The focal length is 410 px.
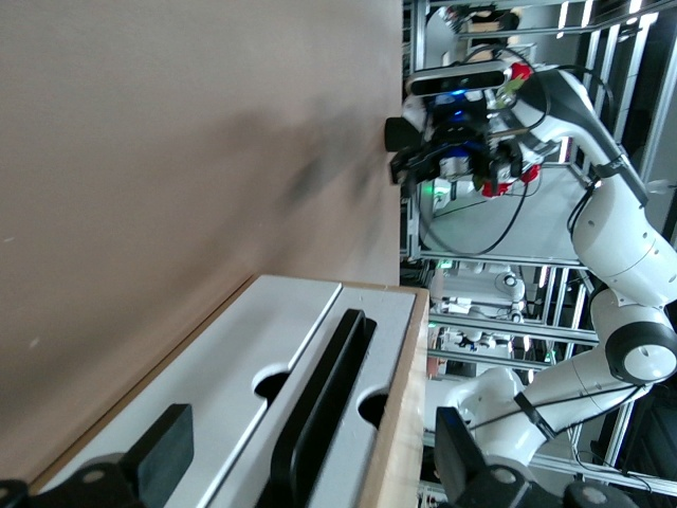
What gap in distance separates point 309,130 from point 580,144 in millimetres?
407

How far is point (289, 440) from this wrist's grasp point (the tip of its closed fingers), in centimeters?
7.9

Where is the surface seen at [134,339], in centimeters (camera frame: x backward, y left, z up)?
(-32.2, 16.3, -6.4)

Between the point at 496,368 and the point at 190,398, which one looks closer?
the point at 190,398

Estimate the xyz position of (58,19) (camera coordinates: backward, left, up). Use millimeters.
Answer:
(-246, 171, 144)

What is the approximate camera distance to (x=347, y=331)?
1.049 feet

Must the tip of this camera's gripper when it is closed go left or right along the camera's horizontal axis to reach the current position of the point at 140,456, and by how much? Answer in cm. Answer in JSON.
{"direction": "left", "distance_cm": 4.7}

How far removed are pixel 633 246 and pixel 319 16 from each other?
58.8 cm

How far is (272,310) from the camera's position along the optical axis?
414 mm

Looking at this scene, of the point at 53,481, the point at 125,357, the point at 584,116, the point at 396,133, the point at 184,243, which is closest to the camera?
the point at 53,481

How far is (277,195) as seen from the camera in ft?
1.77

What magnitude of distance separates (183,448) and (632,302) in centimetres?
73.7

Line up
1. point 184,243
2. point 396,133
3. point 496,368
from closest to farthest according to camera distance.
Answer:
1. point 184,243
2. point 496,368
3. point 396,133

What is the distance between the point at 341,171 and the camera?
791 mm

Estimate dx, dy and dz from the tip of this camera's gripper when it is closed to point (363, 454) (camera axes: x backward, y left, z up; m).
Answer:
(-0.091, -0.024, -0.060)

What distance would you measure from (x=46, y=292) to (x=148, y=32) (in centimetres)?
20.6

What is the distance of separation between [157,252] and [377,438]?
0.742ft

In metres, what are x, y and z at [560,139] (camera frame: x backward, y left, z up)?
(-0.598, -0.321, 0.175)

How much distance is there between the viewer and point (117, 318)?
0.30 meters

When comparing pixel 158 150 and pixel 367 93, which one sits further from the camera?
pixel 367 93

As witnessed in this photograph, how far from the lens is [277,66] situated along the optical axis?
1.674ft

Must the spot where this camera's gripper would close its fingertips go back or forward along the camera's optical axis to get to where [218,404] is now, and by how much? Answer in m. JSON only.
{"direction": "forward", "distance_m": 0.135}

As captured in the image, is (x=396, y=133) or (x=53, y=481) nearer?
(x=53, y=481)

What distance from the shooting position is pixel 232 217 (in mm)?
440

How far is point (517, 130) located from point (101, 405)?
581 millimetres

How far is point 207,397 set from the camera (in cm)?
30.7

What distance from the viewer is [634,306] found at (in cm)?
65.7
